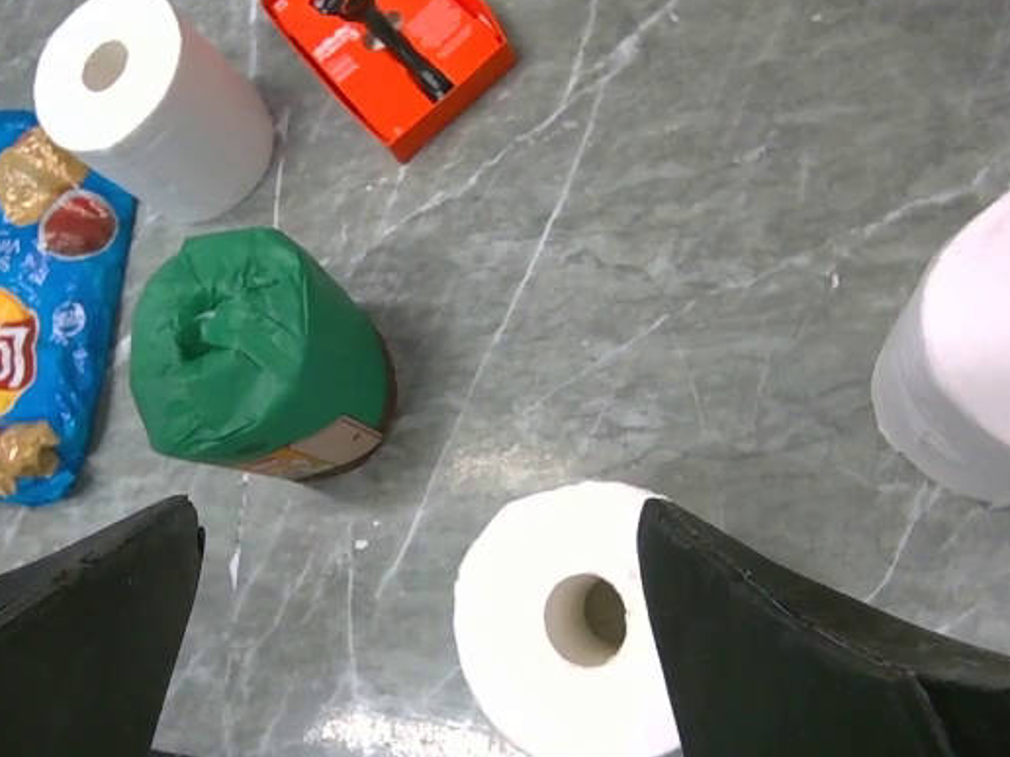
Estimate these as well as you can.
Operator: Does a 20 cm opening suffice to grasp the green canister at x=261, y=374 across its width?
Robot: yes
Operator: What's the minimum gripper opening that fits around the white paper towel roll at x=136, y=94 (centimeters)? No need to be exact.
Robot: Roughly 10 cm.
Operator: Quick one: depth of the white paper towel roll at x=136, y=94 (centimeters)? No need to be exact.
Robot: It's 44 cm away.
Operator: the depth at the green canister at x=261, y=374 (centimeters)? No need to be exact.
Robot: Estimated at 36 cm.
